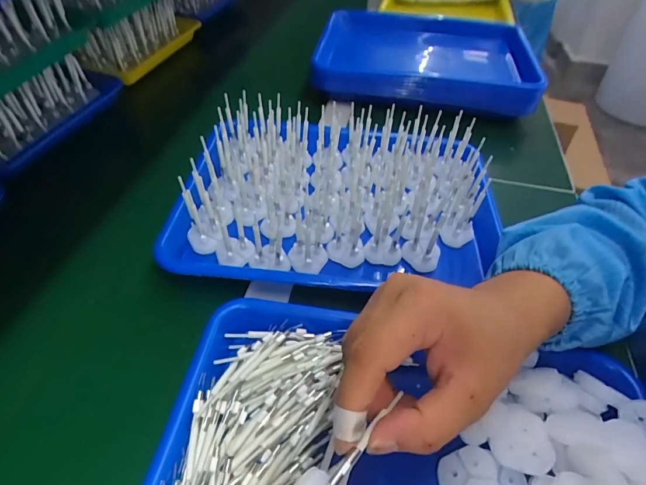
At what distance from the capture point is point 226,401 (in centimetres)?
28.1

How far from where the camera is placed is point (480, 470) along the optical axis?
0.843 feet

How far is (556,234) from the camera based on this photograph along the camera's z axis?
29.7 centimetres

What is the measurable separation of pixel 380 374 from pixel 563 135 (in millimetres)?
1231

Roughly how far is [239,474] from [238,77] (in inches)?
29.41

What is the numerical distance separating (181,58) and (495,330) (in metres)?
0.738

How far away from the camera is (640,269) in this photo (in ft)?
0.976

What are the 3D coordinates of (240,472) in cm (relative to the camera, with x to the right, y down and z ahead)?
(-5.3, 14.8, 25.3)

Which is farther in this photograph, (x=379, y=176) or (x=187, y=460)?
(x=379, y=176)

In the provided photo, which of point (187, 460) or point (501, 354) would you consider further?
point (187, 460)

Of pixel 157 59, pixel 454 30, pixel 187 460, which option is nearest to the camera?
pixel 187 460

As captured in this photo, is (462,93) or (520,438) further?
(462,93)

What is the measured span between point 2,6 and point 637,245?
651 mm

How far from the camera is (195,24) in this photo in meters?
0.715

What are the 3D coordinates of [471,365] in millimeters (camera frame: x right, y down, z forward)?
(79, 65, 209)

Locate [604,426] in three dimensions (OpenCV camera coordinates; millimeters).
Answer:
(186, 122, 260)

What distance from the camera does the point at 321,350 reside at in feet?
1.015

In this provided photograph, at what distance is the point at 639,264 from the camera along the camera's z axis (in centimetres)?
29.8

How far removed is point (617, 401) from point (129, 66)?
0.717m

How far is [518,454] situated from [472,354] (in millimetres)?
103

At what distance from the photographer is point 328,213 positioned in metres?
0.425

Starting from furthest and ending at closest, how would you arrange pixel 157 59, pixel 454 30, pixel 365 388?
pixel 454 30 → pixel 157 59 → pixel 365 388

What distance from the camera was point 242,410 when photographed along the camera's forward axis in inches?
10.78
